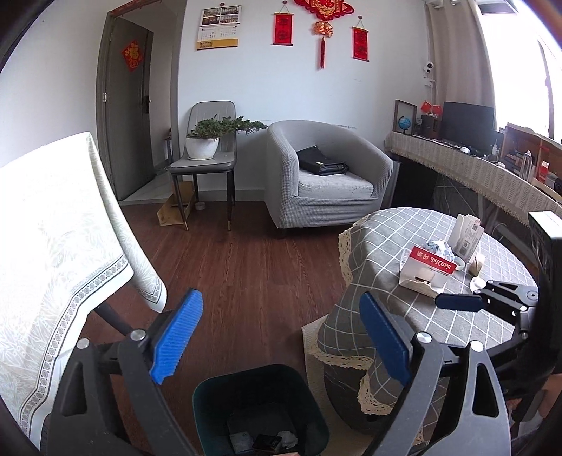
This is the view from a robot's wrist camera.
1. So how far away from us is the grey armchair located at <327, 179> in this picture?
117.6 centimeters
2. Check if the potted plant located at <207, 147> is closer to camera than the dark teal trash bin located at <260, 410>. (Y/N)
N
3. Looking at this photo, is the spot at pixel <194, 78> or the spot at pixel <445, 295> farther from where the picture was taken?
the spot at pixel <194, 78>
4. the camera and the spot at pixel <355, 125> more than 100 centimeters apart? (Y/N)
Y
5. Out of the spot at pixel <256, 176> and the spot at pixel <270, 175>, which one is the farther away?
the spot at pixel <256, 176>
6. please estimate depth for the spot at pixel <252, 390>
41.9 centimeters
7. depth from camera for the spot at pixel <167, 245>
119.3 centimeters
